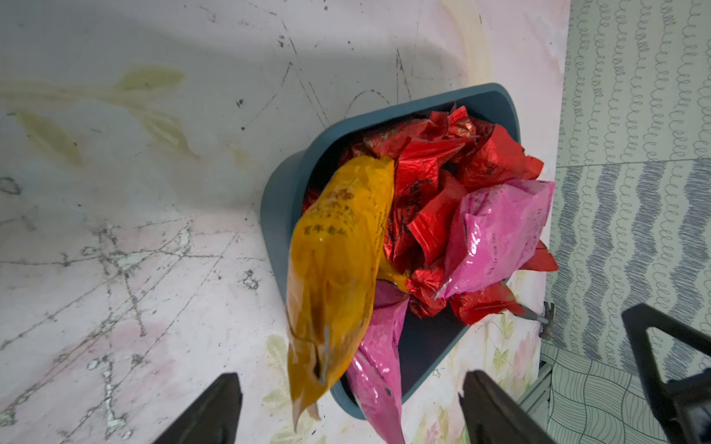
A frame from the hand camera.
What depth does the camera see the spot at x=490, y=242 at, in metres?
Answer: 0.171 metres
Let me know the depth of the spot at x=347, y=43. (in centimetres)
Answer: 21.5 centimetres
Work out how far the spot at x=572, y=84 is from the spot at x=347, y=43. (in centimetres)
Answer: 59.7 centimetres
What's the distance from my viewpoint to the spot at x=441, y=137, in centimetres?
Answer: 16.3 centimetres
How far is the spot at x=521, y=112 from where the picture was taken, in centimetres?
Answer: 42.6 centimetres
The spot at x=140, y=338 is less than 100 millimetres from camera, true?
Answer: no
